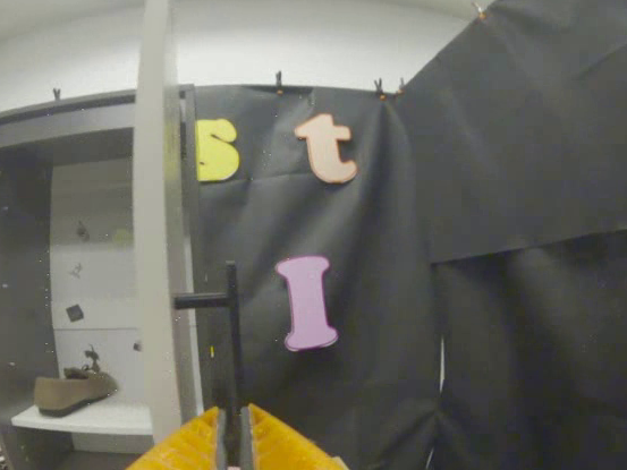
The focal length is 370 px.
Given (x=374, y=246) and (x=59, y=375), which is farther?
(x=374, y=246)

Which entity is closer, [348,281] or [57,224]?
[57,224]

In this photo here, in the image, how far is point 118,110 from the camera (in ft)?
1.711

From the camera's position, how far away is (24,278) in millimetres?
556

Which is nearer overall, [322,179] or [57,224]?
[57,224]

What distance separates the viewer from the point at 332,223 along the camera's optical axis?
3.523ft

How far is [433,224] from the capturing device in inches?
43.71

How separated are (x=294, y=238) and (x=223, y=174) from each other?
0.972 feet

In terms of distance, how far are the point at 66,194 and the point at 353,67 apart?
4.008 ft

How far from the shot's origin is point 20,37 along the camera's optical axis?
129.8cm

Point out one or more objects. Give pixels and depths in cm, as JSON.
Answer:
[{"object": "white shelf", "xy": [86, 418], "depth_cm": 47.3}, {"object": "grey shoe cabinet", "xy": [6, 307], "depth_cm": 47.7}]

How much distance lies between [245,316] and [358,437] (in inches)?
22.23

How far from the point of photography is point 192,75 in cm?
125.0

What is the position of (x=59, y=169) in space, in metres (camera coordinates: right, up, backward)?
(-0.601, 0.203, -0.720)

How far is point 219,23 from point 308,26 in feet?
1.312

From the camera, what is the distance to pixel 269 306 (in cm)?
98.7

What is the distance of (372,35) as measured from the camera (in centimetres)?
144.7

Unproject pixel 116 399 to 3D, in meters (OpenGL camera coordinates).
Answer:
(-0.395, -0.395, -0.604)
